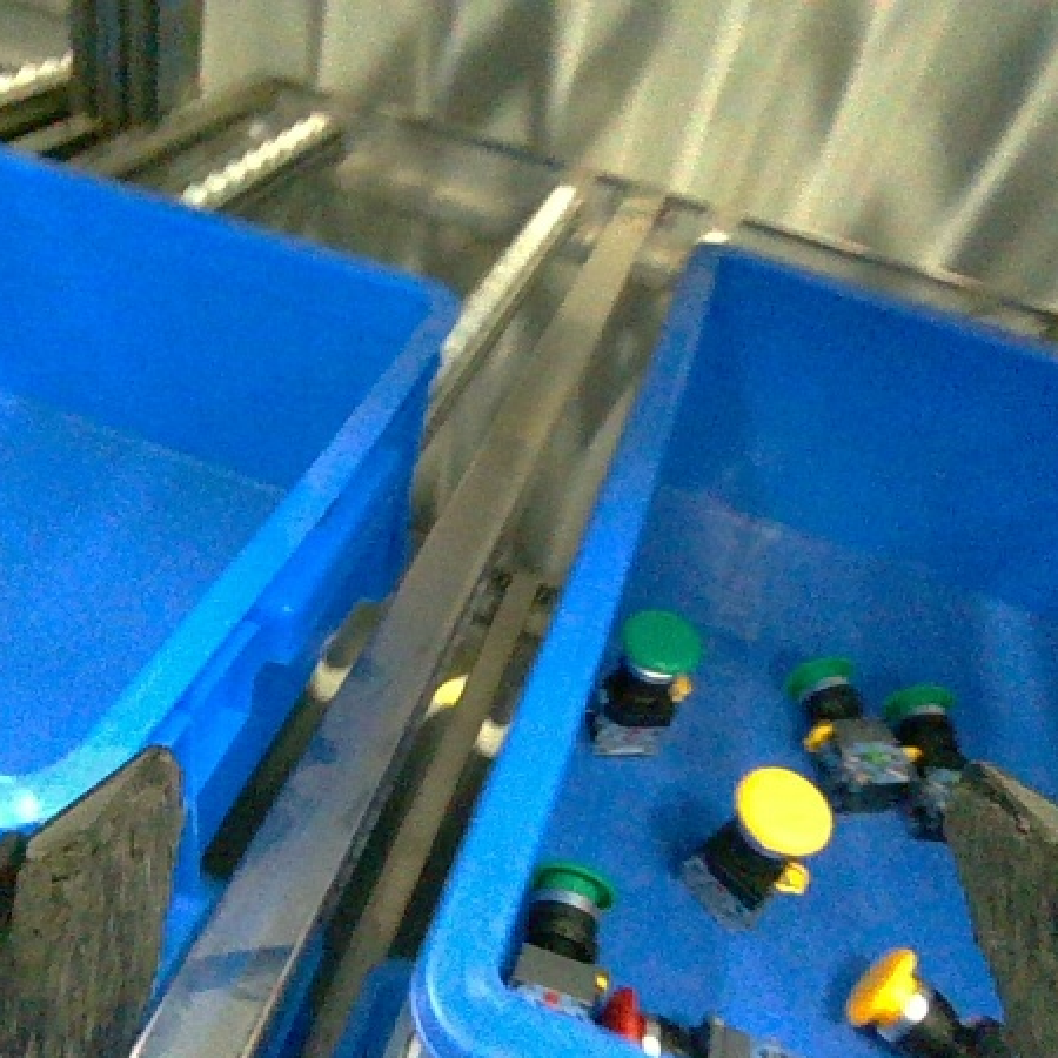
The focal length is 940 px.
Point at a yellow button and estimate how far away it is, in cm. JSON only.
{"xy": [779, 812], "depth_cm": 38.6}
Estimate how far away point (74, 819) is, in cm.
8.4
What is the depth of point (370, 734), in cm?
41.3
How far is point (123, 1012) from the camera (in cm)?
8.8
